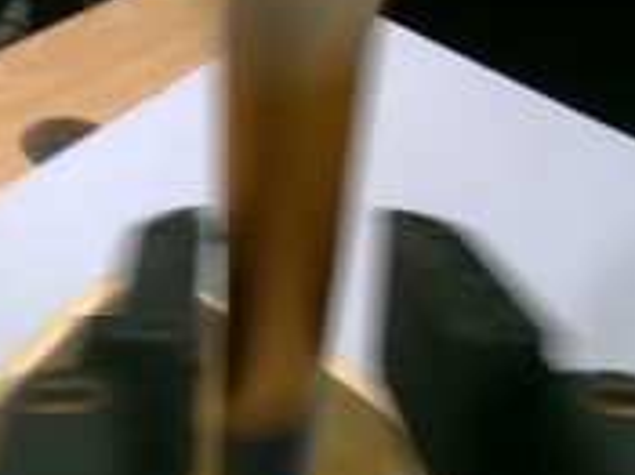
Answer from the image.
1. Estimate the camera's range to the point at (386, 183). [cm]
41.6
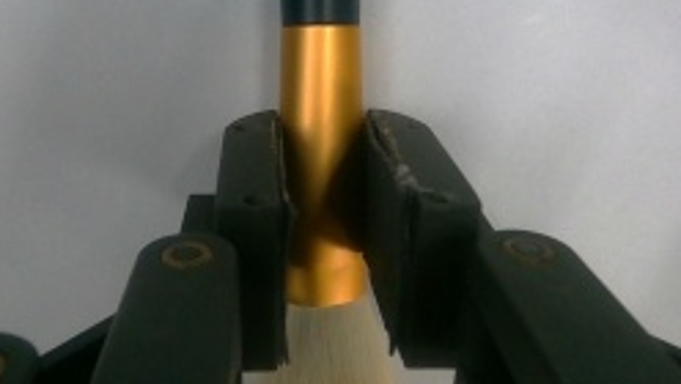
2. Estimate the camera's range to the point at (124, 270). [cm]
10.8
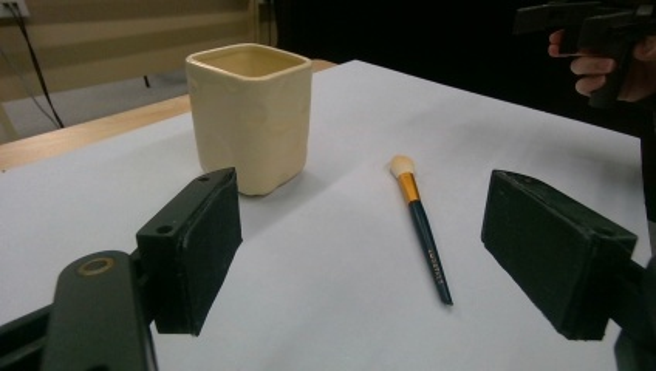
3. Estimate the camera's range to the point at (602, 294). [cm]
6.6
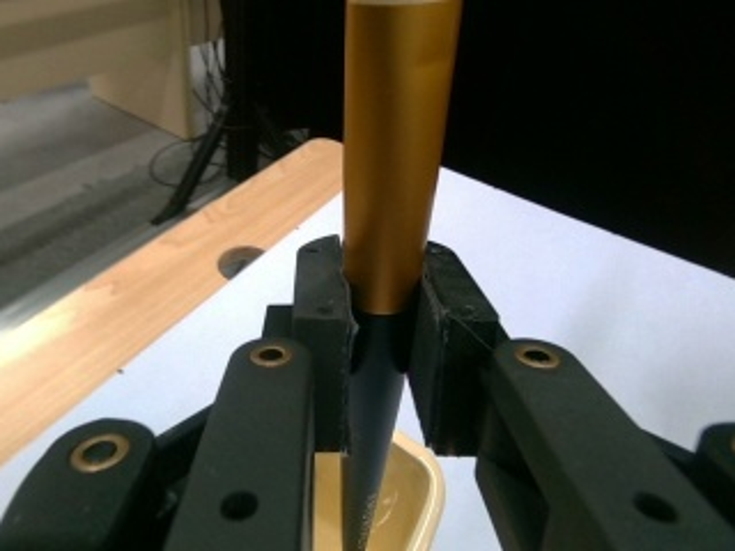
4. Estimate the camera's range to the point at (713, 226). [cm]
74.8
